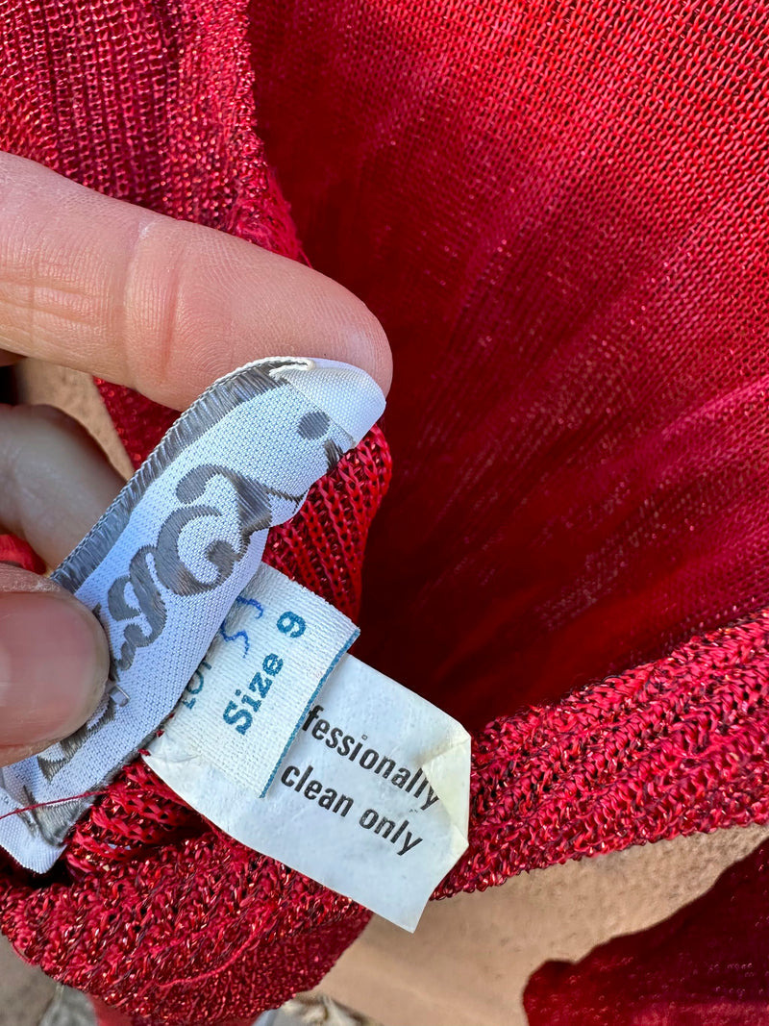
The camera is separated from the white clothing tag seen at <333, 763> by eleven centimetres.
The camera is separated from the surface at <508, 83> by fourteen centimetres.
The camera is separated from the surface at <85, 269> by eleven centimetres.
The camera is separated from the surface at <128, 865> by eleven centimetres.
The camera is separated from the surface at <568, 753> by eleven centimetres.
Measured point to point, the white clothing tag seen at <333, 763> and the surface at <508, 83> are nine centimetres apart.
